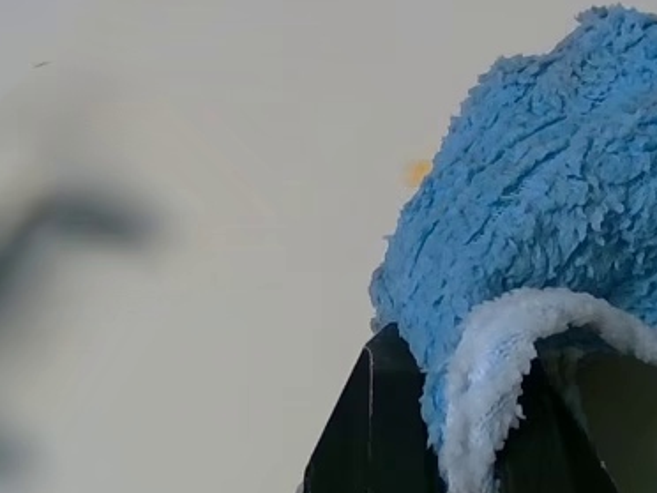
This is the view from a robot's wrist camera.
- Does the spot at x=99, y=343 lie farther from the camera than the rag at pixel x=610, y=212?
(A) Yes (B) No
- (A)
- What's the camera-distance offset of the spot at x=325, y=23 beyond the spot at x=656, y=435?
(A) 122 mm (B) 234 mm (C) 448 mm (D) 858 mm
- (A)
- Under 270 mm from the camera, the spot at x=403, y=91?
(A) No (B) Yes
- (B)
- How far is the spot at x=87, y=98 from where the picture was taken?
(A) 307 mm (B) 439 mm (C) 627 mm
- (A)
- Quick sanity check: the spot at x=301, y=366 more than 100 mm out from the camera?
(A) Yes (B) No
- (A)
